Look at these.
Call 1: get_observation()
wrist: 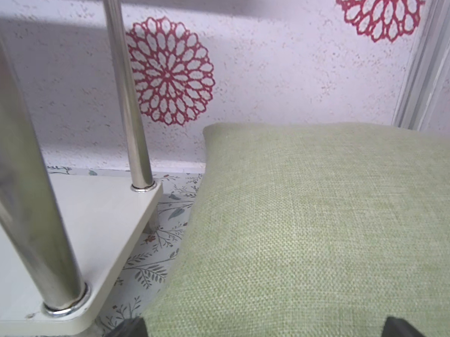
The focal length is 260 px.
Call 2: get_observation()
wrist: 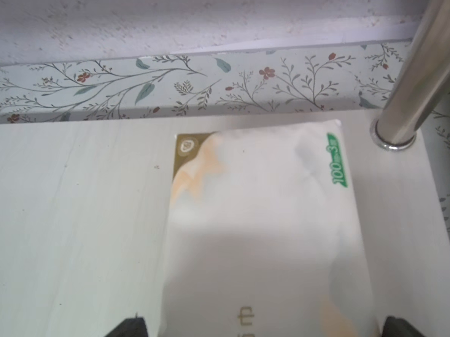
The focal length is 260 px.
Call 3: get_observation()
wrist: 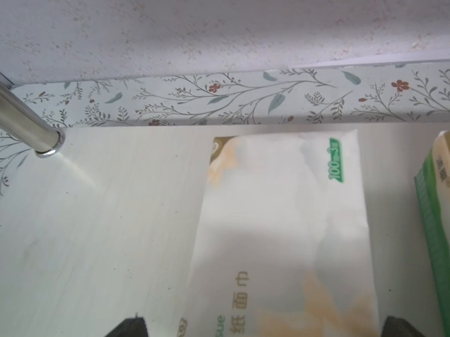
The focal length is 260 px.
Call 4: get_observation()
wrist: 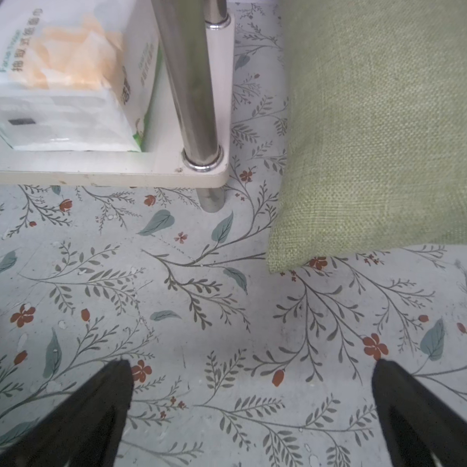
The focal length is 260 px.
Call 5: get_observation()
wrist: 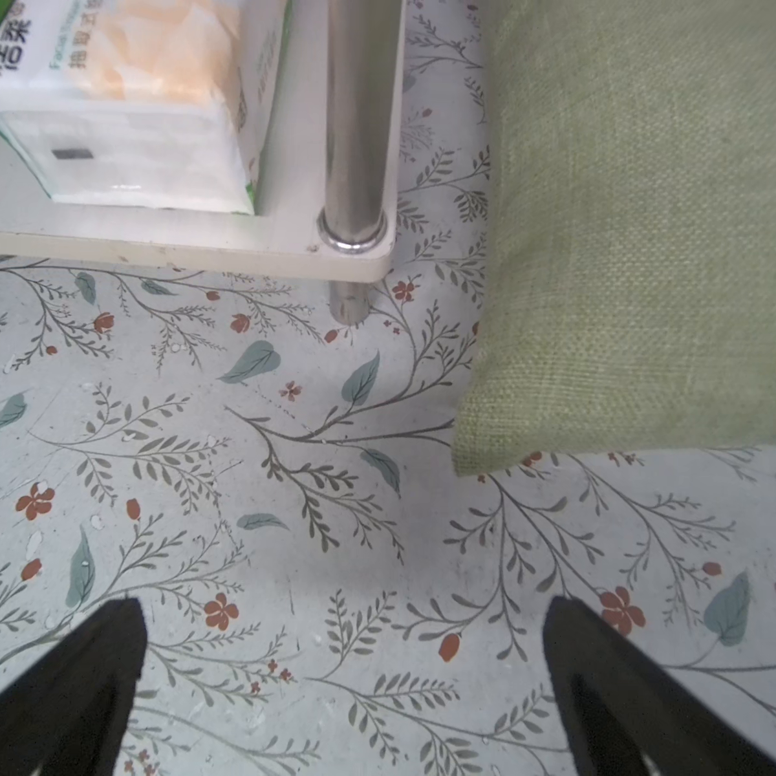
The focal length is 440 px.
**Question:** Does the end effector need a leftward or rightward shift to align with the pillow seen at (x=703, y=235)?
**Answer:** right

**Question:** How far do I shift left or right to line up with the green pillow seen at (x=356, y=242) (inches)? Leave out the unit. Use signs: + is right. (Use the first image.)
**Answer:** 2.4

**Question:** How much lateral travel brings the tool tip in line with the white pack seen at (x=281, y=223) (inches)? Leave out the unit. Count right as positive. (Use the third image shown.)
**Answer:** 0.3

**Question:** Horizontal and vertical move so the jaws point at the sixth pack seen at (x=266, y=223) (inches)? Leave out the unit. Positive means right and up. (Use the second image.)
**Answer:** 0.0, 1.1

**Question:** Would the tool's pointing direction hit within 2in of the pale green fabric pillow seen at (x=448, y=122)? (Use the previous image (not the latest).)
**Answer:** no

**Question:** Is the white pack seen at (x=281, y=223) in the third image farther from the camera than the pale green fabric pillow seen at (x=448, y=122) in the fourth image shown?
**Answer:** no

